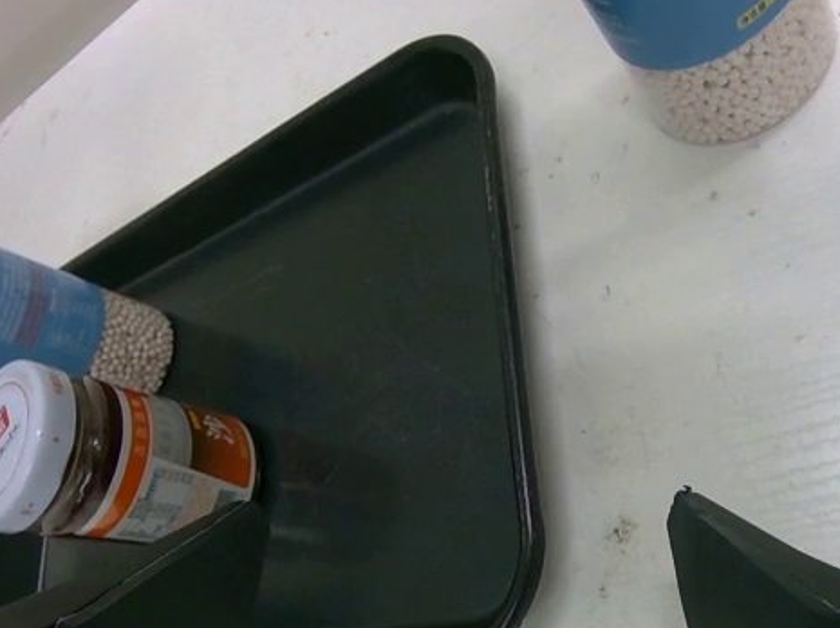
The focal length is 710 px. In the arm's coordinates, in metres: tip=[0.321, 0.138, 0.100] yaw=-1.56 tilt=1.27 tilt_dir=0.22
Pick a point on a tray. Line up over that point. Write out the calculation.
Tray: at (331, 275)
Spot straight below the gripper: (623, 557)
Offset right in the picture ≈ -0.124 m
Offset up in the picture ≈ 0.134 m
Picture right, in the arm's axes = (cos(yaw), sin(yaw)) = (cos(-1.56), sin(-1.56)) = (0.011, -1.000)
Picture up, in the arm's axes = (-sin(yaw), cos(yaw)) = (1.000, 0.011)
Move = offset right × picture right + offset up × picture up = -0.124 × (0.011, -1.000) + 0.134 × (1.000, 0.011) = (0.133, 0.125) m
New position = tip + move = (0.321, 0.138) + (0.133, 0.125) = (0.454, 0.263) m
Distance to move = √(0.133² + 0.125²) = 0.183 m
Lined up before moving (within 0.02 m)? 0.183 ≥ 0.02, so no
